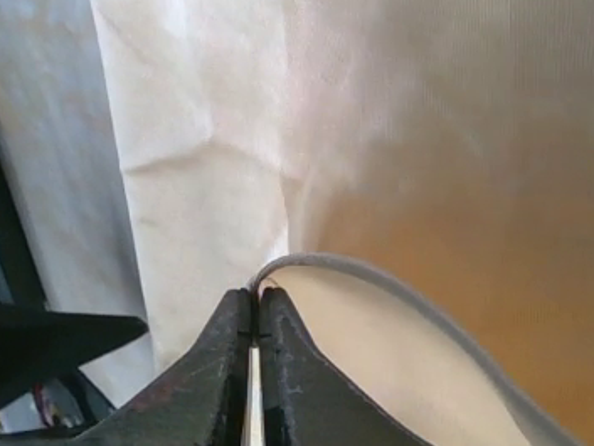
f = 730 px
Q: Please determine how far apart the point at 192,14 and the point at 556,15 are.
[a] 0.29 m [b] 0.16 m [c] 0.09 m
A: c
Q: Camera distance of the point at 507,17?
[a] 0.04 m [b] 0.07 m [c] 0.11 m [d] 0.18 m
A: c
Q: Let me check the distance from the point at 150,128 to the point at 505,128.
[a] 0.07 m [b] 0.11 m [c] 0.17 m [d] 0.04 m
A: b
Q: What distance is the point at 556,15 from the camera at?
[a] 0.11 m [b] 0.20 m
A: a
